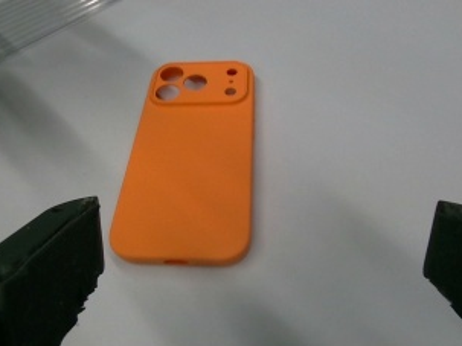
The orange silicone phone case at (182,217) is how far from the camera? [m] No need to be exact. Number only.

0.18

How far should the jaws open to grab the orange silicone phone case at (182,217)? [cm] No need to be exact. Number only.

7

